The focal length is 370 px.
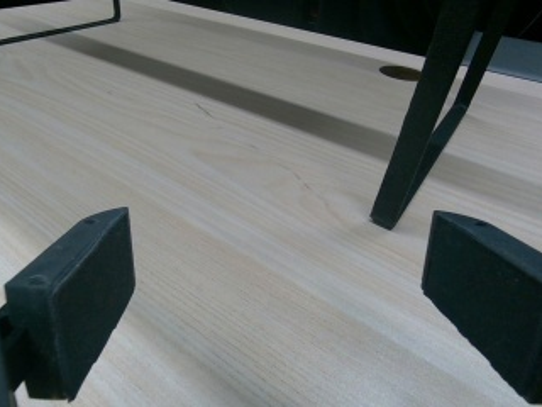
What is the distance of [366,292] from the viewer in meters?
0.227

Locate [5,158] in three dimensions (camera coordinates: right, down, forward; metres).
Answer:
(-0.226, -0.038, 0.297)

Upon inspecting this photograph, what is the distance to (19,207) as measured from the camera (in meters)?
0.252

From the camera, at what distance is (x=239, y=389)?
0.566 feet

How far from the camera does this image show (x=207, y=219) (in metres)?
0.264

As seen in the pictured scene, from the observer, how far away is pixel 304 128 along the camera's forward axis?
39.4 centimetres

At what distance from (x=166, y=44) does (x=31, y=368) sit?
611 mm

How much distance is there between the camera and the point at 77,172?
0.961ft

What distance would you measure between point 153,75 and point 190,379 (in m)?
0.411

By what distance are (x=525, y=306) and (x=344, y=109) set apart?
1.288ft

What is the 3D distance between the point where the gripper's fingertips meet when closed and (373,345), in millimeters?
123

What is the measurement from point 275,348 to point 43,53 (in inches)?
21.45

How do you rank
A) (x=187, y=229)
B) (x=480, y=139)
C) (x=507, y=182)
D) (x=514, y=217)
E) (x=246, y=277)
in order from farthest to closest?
(x=480, y=139) > (x=507, y=182) > (x=514, y=217) > (x=187, y=229) > (x=246, y=277)

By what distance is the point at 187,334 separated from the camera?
19.1 cm

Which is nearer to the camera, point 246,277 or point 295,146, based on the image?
point 246,277

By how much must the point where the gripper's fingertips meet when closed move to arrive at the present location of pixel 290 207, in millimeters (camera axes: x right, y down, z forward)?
(14, -3, 172)

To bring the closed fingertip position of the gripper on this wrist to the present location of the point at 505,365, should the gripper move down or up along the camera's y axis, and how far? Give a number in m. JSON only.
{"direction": "down", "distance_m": 0.027}

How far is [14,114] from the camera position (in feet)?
1.177

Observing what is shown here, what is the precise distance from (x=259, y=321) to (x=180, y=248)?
74 millimetres

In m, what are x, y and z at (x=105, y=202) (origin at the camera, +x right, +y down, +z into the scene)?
(-0.123, -0.001, 0.267)

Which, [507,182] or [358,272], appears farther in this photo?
[507,182]

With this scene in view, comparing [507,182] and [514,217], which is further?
[507,182]

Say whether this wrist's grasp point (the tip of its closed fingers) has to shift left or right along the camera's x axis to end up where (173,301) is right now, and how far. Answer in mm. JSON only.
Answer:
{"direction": "left", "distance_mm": 56}

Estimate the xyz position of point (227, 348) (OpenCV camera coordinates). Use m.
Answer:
(-0.022, 0.075, 0.188)

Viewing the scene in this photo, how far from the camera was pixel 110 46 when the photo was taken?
0.558 meters

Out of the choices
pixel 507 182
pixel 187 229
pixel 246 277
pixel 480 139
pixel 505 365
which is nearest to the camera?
pixel 505 365

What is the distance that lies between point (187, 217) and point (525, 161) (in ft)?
1.115
